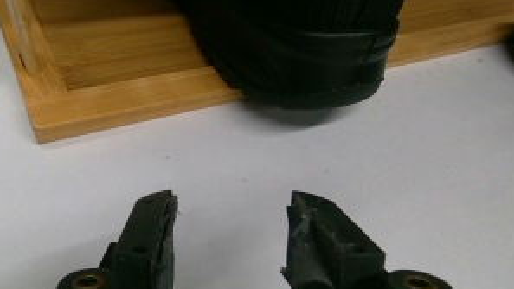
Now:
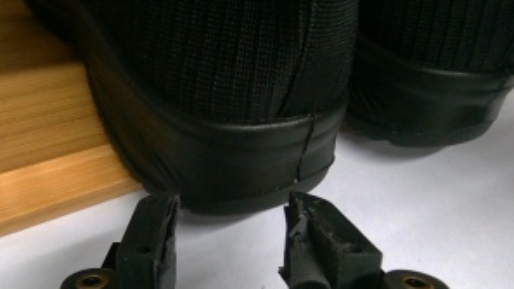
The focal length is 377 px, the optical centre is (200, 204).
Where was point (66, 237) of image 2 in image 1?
[184, 127]
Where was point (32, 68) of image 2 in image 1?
[145, 14]
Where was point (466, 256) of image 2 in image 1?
[485, 167]
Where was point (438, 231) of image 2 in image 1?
[463, 148]
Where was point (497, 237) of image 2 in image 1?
[511, 157]
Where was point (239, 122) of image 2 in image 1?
[326, 29]
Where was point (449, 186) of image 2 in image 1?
[472, 119]
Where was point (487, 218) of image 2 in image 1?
[503, 144]
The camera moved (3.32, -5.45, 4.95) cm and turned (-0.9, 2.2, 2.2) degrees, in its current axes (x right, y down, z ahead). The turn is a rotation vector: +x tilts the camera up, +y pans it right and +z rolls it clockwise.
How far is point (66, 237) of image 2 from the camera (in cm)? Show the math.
In image 1: (184, 127)
Lens distortion: small
With the camera's turn undone = (184, 127) rotated by (0.9, -2.2, -2.2) degrees = (166, 122)
Shift in y = 122 - 237 = -115 px
Pixels from centre = 122 - 204 = -82 px
Depth = (focal length · move down - pixels from centre · move ahead) / shift = (377 · (-5.45) - (-82) · 4.95) / (-115) = (-2054.65 - (-405.9)) / (-115) = -1648.75 / (-115) = 14.3 cm
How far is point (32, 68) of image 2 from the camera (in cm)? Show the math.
In image 1: (145, 14)
Lens distortion: small
With the camera's turn undone = (145, 14) rotated by (0.9, -2.2, -2.2) degrees = (122, 8)
Shift in x = 122 - 32 = 90 px
Pixels from centre = 122 - 200 = -78 px
Depth = (focal length · move right - pixels from centre · move ahead) / shift = (377 · 3.32 - (-78) · 4.95) / 90 = (1251.64 - (-386.1)) / 90 = 1637.74 / 90 = 18.2 cm
